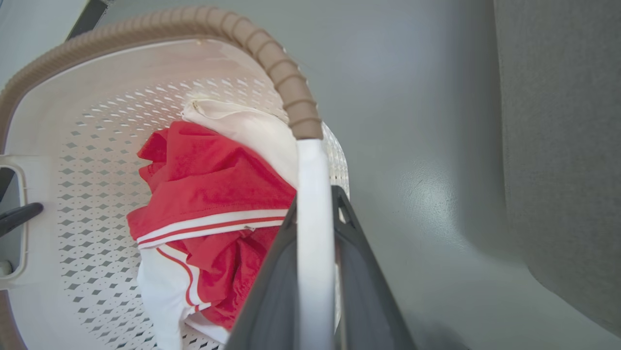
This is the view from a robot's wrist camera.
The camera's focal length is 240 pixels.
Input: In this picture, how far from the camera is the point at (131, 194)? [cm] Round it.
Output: 24 cm
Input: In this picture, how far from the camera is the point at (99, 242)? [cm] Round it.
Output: 23 cm
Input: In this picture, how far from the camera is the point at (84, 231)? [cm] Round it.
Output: 22 cm
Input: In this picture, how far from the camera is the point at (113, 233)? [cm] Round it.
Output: 23 cm
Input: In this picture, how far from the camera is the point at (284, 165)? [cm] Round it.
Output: 17 cm
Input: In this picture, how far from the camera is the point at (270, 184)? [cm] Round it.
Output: 18 cm
